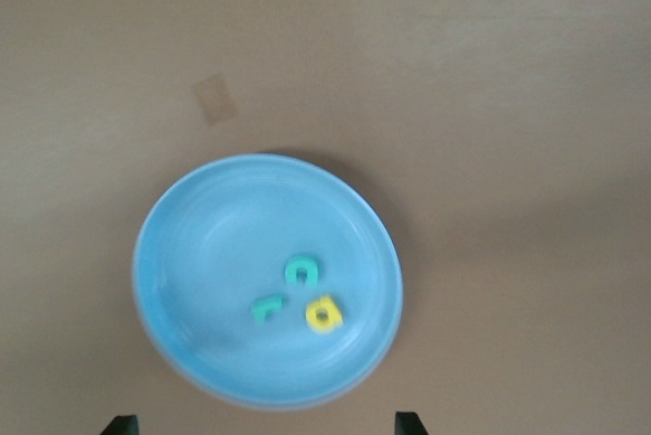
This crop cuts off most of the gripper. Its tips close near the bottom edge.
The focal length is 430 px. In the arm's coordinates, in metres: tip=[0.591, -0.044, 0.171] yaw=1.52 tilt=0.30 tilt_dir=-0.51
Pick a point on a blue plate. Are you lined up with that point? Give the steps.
Blue plate: pixel (194, 311)
Going straight down, the gripper lands at: (312, 266)
Offset right in the image: about -0.094 m
Offset up in the image: about -0.040 m
Image right, in the arm's axes = (cos(yaw), sin(yaw)) = (cos(1.52), sin(1.52)) = (0.051, 0.999)
Image up, in the arm's axes = (-sin(yaw), cos(yaw)) = (-0.999, 0.051)
Move = offset right * image right + offset up * image up = -0.094 * (0.051, 0.999) + (-0.040) * (-0.999, 0.051) = (0.035, -0.096) m
Goal = tip + move = (0.591, -0.044) + (0.035, -0.096) = (0.626, -0.140) m
Length of the move = sqrt(0.035^2 + (-0.096)^2) = 0.102 m
Lined up (within 0.02 m)? 0.102 >= 0.02, so no
